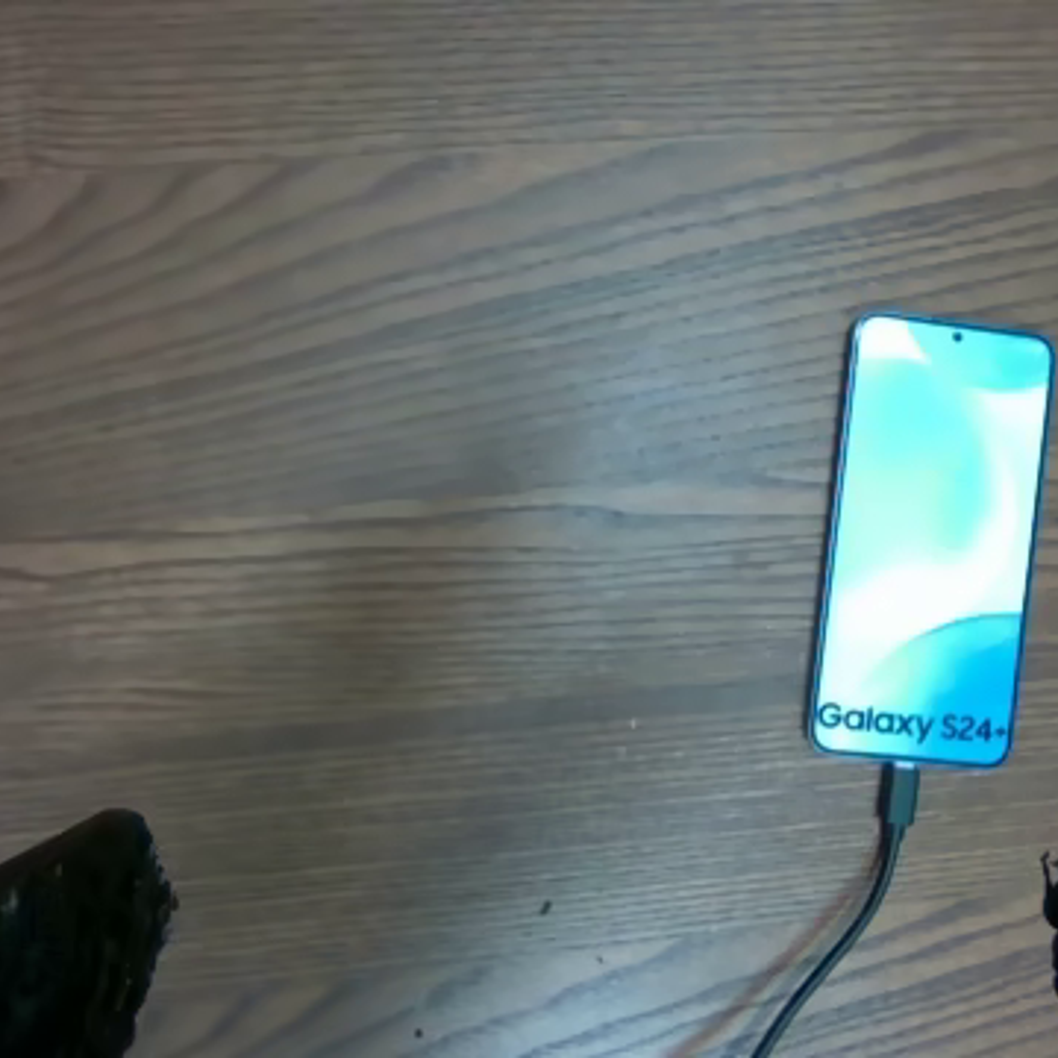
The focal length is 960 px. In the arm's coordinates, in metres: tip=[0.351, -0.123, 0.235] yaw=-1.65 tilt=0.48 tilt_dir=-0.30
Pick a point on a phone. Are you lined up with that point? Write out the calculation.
Phone: at (950, 380)
Spot straight below the gripper: (548, 636)
Gap right in the image ≈ 0.141 m
Gap up in the image ≈ 0.092 m
Image right, in the arm's axes = (cos(yaw), sin(yaw)) = (cos(-1.65), sin(-1.65)) = (-0.079, -0.997)
Image up, in the arm's axes = (-sin(yaw), cos(yaw)) = (0.997, -0.079)
Move = gap right × image right + gap up × image up = 0.141 × (-0.079, -0.997) + 0.092 × (0.997, -0.079) = (0.081, -0.148) m
Goal = tip + move = (0.351, -0.123) + (0.081, -0.148) = (0.432, -0.271) m
Length of the move = √(0.081² + (-0.148)²) = 0.169 m
Lined up (within 0.02 m)? 0.169 ≥ 0.02, so no
